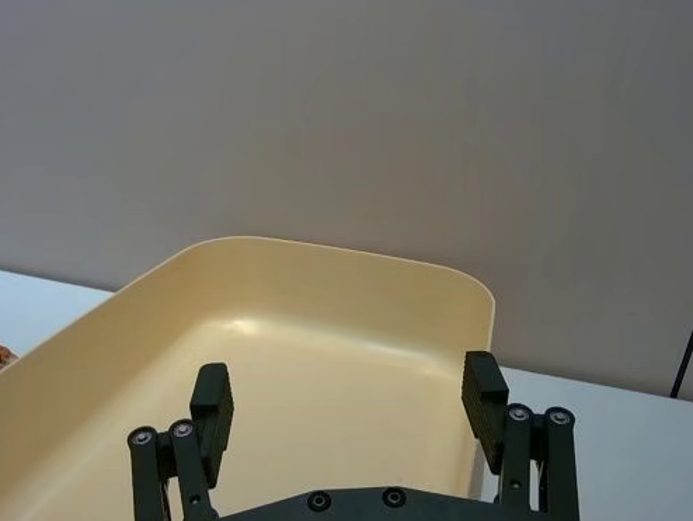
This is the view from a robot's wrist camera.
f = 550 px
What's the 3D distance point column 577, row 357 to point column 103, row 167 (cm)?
42.8 cm

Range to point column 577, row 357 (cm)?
44.1 cm

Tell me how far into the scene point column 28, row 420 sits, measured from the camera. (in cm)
31.8 cm

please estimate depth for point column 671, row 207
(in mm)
374 mm

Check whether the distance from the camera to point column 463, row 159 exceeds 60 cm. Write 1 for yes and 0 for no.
0

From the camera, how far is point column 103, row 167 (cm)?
47.6 cm

